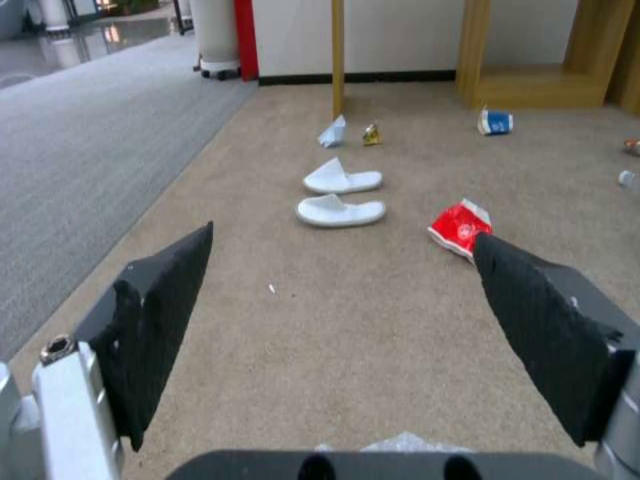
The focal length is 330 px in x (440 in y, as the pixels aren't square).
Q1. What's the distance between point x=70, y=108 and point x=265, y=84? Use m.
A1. 1.23

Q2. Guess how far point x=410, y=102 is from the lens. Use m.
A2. 1.66

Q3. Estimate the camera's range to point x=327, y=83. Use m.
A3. 2.03

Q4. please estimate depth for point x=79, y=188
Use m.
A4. 1.19

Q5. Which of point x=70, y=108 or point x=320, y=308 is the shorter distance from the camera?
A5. point x=320, y=308

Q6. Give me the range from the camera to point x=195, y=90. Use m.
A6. 2.15

